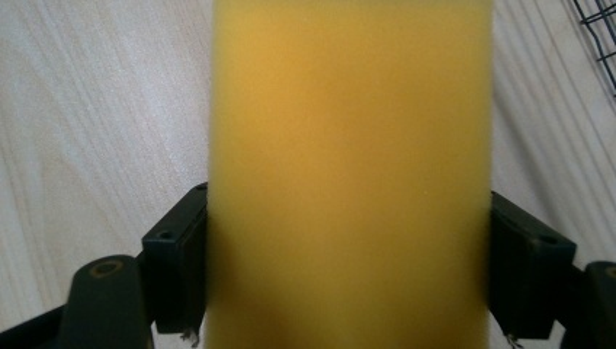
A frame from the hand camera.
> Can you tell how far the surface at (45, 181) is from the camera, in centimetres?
~11 centimetres
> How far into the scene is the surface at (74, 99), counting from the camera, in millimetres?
~107 millimetres
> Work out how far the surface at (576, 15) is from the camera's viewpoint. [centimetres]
~11 centimetres
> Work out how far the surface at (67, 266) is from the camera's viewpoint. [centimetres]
~11 centimetres
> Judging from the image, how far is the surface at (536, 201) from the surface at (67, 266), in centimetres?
~16 centimetres
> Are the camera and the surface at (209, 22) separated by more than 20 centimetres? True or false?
False
